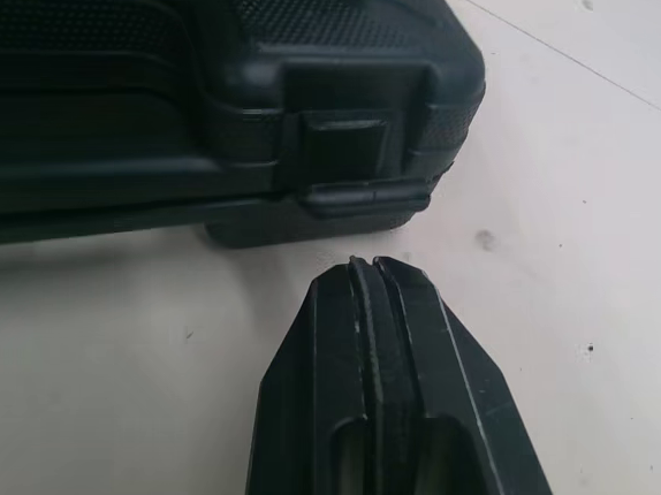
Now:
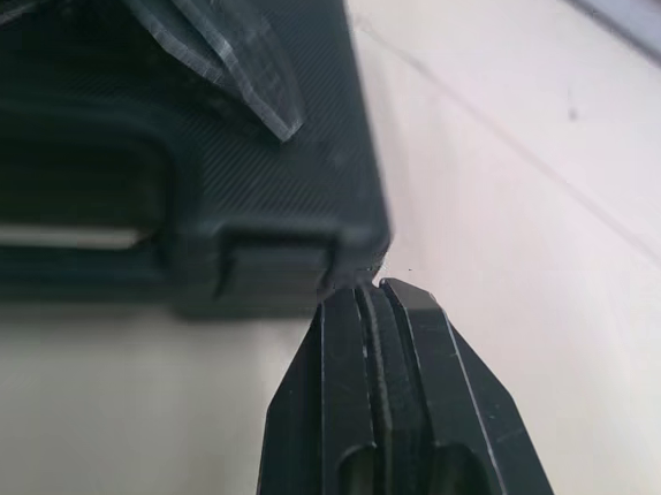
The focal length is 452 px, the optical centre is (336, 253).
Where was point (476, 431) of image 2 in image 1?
on the gripper
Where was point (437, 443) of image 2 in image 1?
on the gripper
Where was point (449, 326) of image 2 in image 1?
on the gripper
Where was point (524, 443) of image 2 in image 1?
on the gripper
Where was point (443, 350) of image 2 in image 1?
on the gripper
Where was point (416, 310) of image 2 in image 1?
on the gripper
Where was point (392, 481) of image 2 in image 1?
on the gripper
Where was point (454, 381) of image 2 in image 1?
on the gripper
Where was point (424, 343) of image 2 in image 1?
on the gripper
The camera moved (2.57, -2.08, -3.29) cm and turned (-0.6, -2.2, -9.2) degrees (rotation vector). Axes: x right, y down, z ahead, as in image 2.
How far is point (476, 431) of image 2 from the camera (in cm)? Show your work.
Match in image 1: it moves with the camera, so can't triangulate
Depth ≈ 5.7 cm
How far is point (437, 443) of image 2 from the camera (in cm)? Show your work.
Match in image 1: it moves with the camera, so can't triangulate
Depth ≈ 5.5 cm
